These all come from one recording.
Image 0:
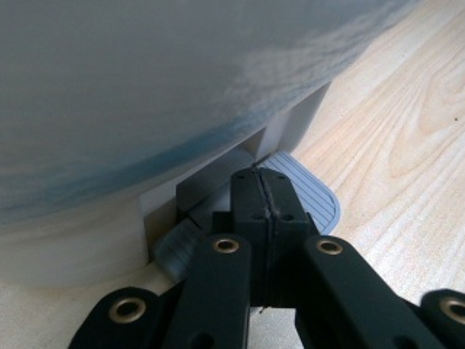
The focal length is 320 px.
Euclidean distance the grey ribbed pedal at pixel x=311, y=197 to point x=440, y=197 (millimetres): 75
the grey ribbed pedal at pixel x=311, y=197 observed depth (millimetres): 124
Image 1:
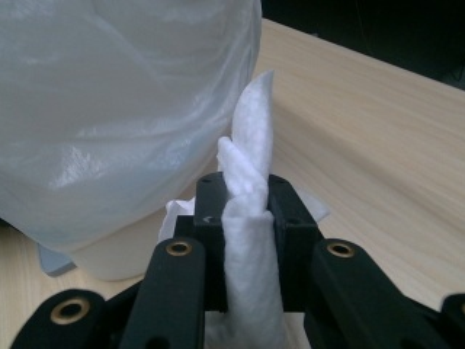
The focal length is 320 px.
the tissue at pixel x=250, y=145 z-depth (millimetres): 114
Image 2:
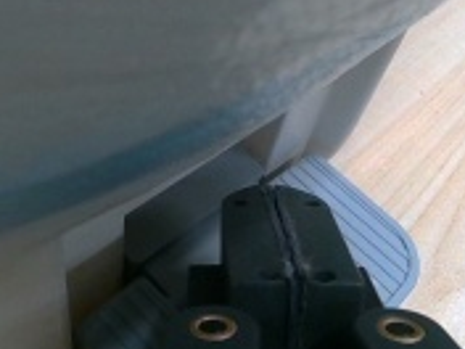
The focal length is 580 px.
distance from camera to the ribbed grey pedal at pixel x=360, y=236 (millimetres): 125
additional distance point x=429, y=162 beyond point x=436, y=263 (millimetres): 22
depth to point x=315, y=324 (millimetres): 77
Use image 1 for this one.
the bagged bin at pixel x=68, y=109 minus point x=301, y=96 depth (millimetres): -307
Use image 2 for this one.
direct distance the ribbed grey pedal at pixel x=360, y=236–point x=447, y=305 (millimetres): 30
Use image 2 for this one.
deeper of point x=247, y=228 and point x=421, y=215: point x=421, y=215
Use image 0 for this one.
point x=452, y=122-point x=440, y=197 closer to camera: point x=440, y=197
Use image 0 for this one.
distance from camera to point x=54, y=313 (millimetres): 101
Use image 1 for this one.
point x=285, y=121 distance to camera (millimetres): 414
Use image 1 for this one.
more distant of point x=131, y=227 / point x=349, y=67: point x=349, y=67
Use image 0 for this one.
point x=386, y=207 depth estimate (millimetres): 144
